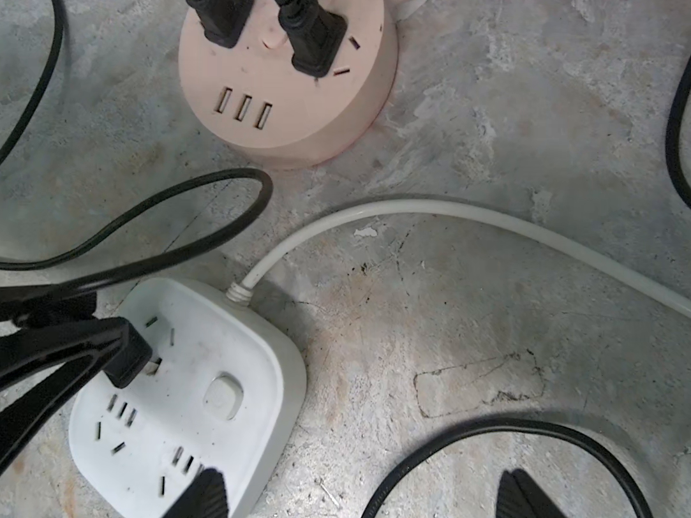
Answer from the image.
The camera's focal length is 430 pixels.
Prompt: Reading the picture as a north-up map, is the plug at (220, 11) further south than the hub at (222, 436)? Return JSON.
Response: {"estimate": "no"}

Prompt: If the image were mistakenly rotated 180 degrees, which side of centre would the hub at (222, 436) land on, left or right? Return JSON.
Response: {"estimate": "right"}

